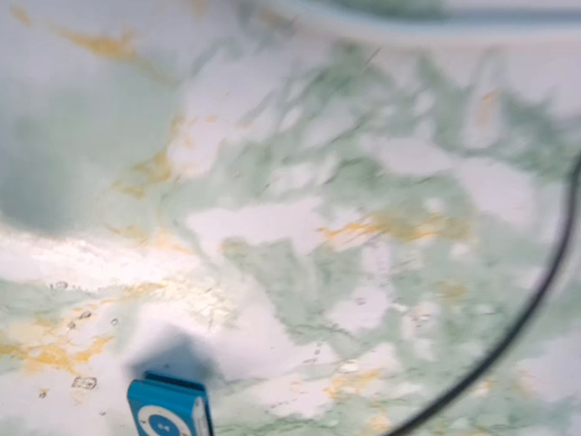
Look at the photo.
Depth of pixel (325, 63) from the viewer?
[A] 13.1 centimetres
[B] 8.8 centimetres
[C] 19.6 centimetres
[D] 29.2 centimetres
A

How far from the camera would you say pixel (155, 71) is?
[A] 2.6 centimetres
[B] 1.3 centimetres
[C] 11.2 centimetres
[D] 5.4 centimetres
C

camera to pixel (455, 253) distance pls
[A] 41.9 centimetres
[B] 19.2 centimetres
B

